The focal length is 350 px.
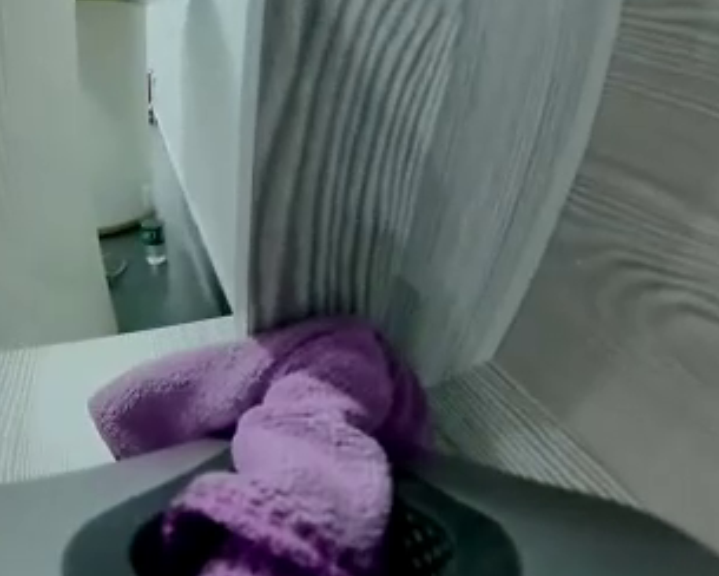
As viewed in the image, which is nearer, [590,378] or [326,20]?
[326,20]

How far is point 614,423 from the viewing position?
128 mm

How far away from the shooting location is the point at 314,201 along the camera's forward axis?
0.09 m

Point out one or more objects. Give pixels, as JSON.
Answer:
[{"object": "fluffy purple cloth", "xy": [276, 421]}]

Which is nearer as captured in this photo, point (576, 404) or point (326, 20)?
point (326, 20)

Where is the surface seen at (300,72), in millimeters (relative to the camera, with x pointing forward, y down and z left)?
(69, -48, 12)

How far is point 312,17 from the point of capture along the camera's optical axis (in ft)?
0.24

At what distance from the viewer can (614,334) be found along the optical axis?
12.4 cm

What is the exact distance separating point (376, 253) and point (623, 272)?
0.305ft

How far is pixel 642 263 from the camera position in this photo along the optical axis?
11.1cm

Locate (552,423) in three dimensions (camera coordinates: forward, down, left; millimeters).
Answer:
(157, 64, -91)

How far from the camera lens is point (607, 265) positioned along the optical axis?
12.2 cm

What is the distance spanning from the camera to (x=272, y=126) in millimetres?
71

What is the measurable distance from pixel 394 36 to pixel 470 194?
5.5cm

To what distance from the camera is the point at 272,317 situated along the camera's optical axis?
0.354 feet

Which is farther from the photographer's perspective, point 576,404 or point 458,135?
point 576,404

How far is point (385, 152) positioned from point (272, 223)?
0.113ft

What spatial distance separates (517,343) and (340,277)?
0.11 meters
